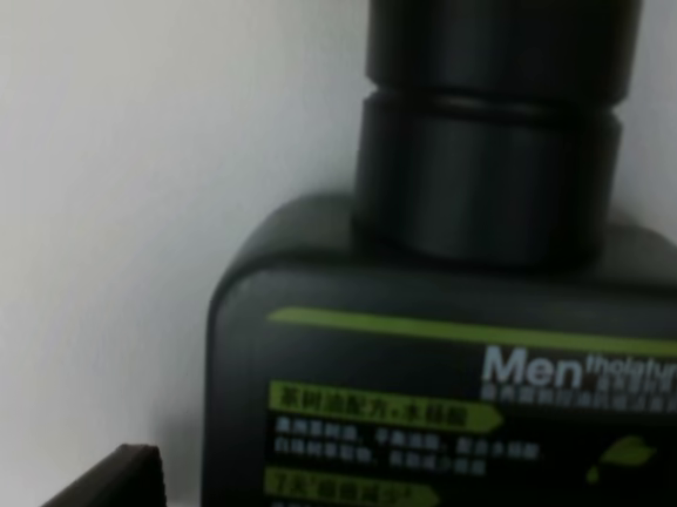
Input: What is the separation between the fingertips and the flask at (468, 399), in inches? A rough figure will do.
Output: About 2 inches
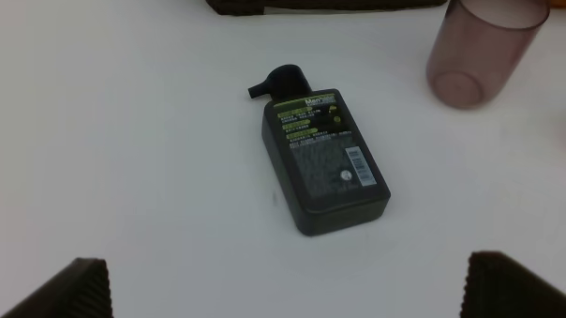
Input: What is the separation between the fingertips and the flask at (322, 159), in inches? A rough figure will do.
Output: About 11 inches
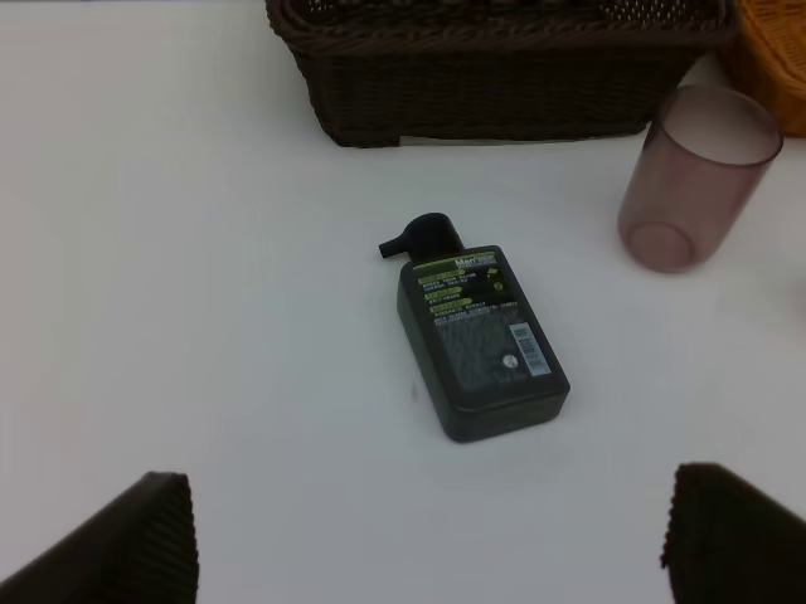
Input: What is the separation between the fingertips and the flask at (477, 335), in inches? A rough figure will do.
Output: About 11 inches
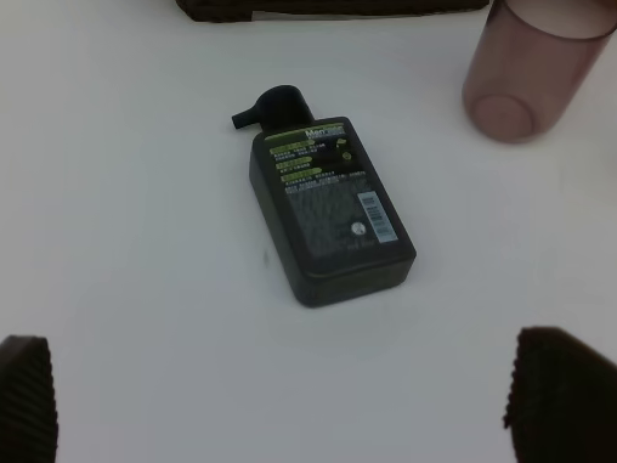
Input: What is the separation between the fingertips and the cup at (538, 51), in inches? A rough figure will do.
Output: About 13 inches
